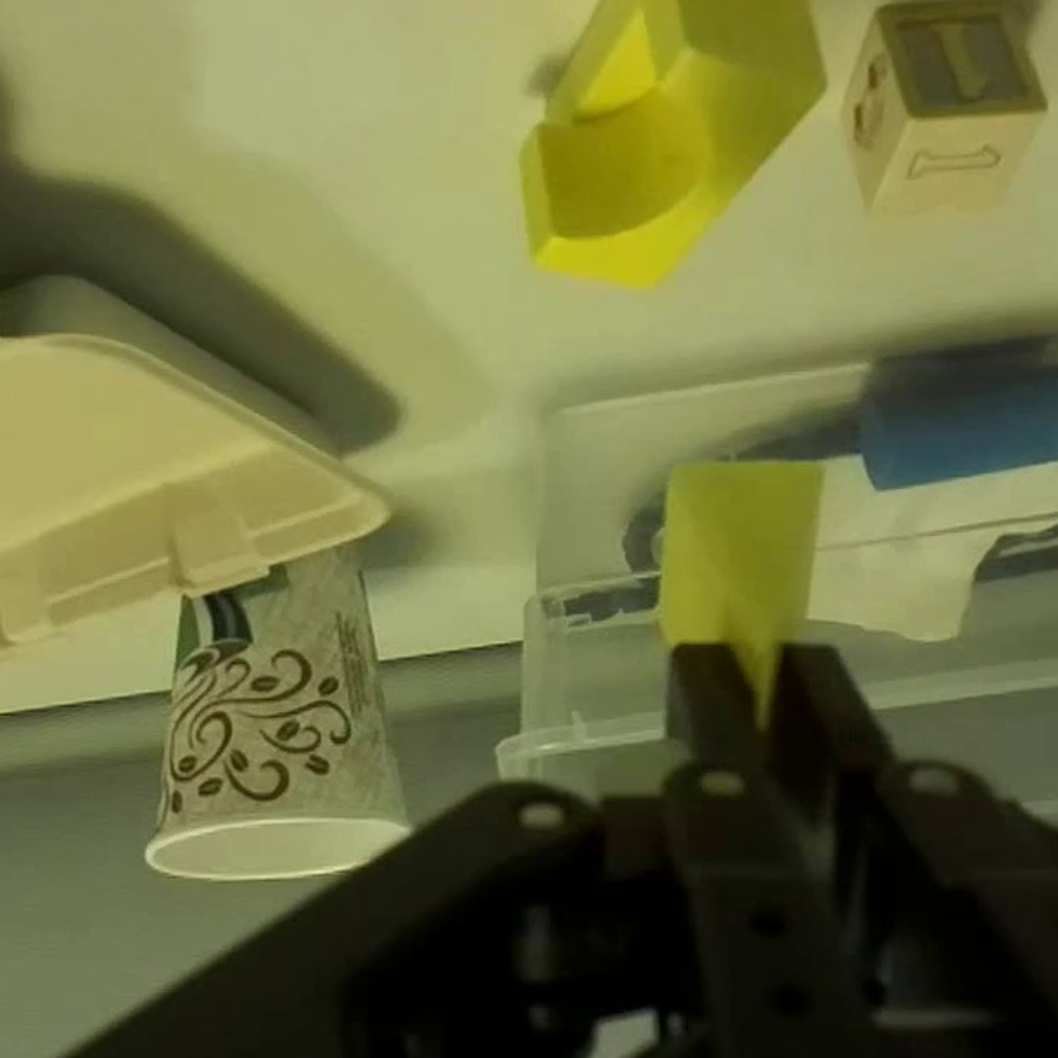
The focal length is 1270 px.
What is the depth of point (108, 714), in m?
0.658
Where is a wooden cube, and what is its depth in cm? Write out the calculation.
Pixel: (943, 85)
Opposite edges: (846, 113), (1045, 98)
Apparent span = sqrt((1045 - 846)^2 + (113 - 98)^2) = 200 px
True span ≈ 4.1 cm
Distance from the camera = focal length * true span / apparent span = 1270 * 4.1 / 200 = 26.0 cm
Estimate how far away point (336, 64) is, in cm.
26.1
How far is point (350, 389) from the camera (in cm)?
37.8
